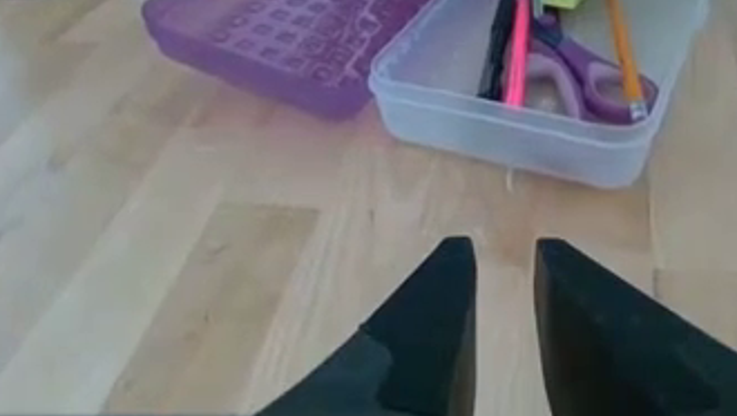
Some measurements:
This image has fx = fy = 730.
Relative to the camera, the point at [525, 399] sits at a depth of 24.2 cm.
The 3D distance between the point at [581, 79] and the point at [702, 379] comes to 29.8 cm.
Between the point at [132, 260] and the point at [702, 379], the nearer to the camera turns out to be the point at [702, 379].
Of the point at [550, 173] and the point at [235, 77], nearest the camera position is the point at [550, 173].
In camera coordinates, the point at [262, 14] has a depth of 41.0 cm.
